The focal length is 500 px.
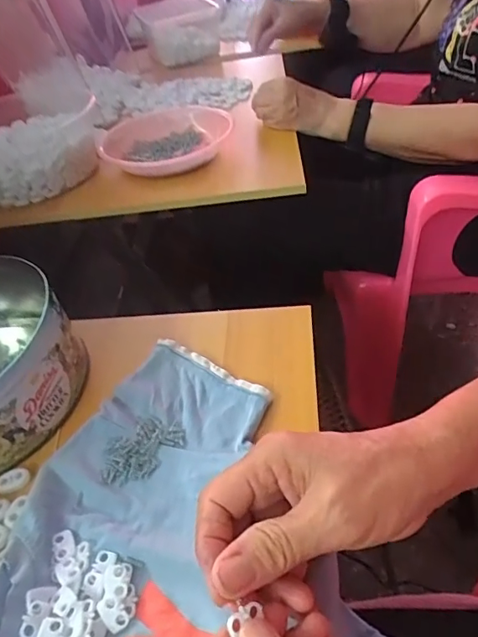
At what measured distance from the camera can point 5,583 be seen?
27.4 cm

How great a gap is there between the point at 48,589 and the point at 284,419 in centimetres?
18.2

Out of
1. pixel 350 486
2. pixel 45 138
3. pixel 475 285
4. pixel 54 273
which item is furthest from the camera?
pixel 54 273

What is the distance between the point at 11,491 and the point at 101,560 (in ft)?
0.301

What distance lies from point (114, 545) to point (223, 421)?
10.8cm

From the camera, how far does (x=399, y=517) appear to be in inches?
9.09

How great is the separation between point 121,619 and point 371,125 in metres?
0.638

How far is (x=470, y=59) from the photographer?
0.651 metres

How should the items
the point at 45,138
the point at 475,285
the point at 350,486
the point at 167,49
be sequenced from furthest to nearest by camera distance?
1. the point at 167,49
2. the point at 475,285
3. the point at 45,138
4. the point at 350,486

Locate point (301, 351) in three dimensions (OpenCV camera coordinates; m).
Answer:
(0.051, 0.027, 0.405)

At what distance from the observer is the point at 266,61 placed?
1.047m

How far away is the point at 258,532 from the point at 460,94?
0.707 metres

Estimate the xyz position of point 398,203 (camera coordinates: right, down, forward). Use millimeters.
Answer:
(228, -165, 711)

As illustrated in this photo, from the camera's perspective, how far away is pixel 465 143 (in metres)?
0.633

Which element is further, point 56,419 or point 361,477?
point 56,419

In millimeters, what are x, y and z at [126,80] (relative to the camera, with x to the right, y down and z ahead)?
(-216, -456, 951)

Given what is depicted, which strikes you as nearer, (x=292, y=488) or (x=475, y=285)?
(x=292, y=488)

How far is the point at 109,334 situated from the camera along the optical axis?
450mm

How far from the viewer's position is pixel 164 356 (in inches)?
16.26

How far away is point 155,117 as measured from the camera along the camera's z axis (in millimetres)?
782

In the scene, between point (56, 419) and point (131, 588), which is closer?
point (131, 588)

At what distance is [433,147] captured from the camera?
0.655 m

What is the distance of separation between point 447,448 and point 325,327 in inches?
25.34
